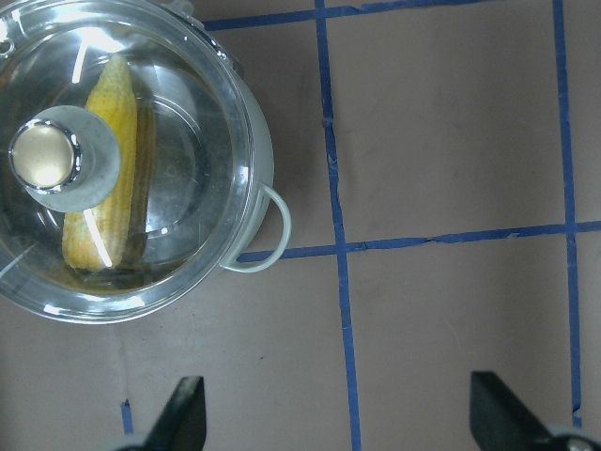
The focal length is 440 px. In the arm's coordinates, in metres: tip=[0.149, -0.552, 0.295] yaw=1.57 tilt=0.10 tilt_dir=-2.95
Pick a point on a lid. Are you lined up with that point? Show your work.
Lid: at (189, 141)
Spot straight below the gripper: (321, 277)
Offset right in the picture ≈ -0.108 m
Offset up in the picture ≈ 0.128 m
Picture right, in the arm's axes = (cos(yaw), sin(yaw)) = (cos(1.57), sin(1.57)) = (0.001, 1.000)
Picture up, in the arm's axes = (-sin(yaw), cos(yaw)) = (-1.000, 0.001)
Move = offset right × picture right + offset up × picture up = -0.108 × (0.001, 1.000) + 0.128 × (-1.000, 0.001) = (-0.128, -0.108) m
Target = tip + move = (0.149, -0.552) + (-0.128, -0.108) = (0.021, -0.660) m
Length of the move = √((-0.128)² + (-0.108)²) = 0.167 m
Lined up (within 0.02 m)? 0.167 ≥ 0.02, so no
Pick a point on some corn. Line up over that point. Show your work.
Corn: at (117, 101)
Spot straight below the gripper: (321, 277)
Offset right in the picture ≈ -0.162 m
Offset up in the picture ≈ 0.160 m
Picture right, in the arm's axes = (cos(yaw), sin(yaw)) = (cos(1.57), sin(1.57)) = (0.001, 1.000)
Picture up, in the arm's axes = (-sin(yaw), cos(yaw)) = (-1.000, 0.001)
Move = offset right × picture right + offset up × picture up = -0.162 × (0.001, 1.000) + 0.160 × (-1.000, 0.001) = (-0.160, -0.162) m
Target = tip + move = (0.149, -0.552) + (-0.160, -0.162) = (-0.011, -0.714) m
Length of the move = √((-0.160)² + (-0.162)²) = 0.228 m
Lined up already (within 0.02 m)? 0.228 ≥ 0.02, so no
